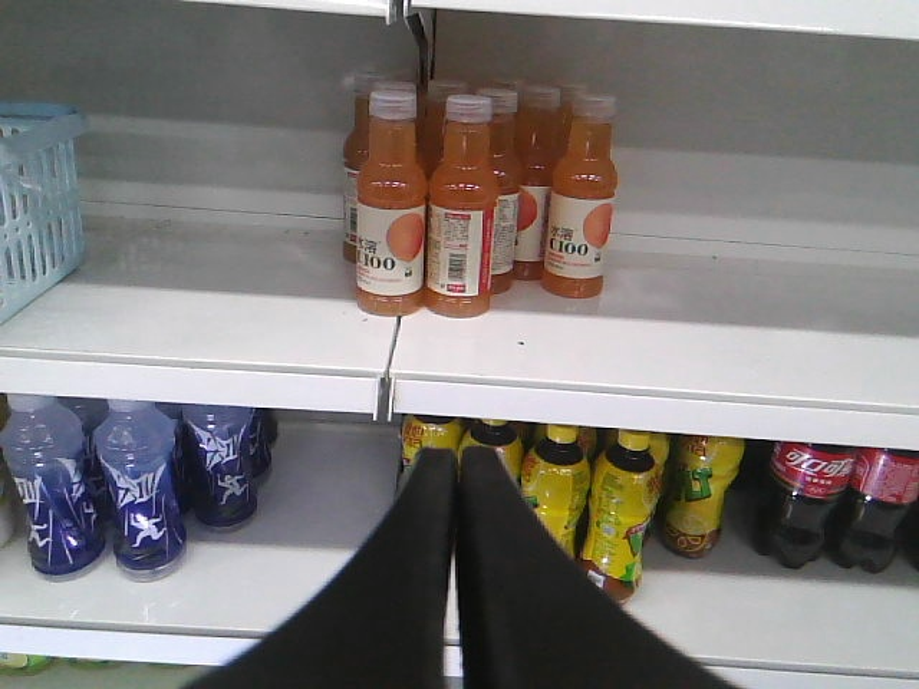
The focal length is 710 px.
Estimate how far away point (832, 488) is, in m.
0.757
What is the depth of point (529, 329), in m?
0.652
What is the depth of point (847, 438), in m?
0.571
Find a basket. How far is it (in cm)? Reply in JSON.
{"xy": [43, 244], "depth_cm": 63.6}
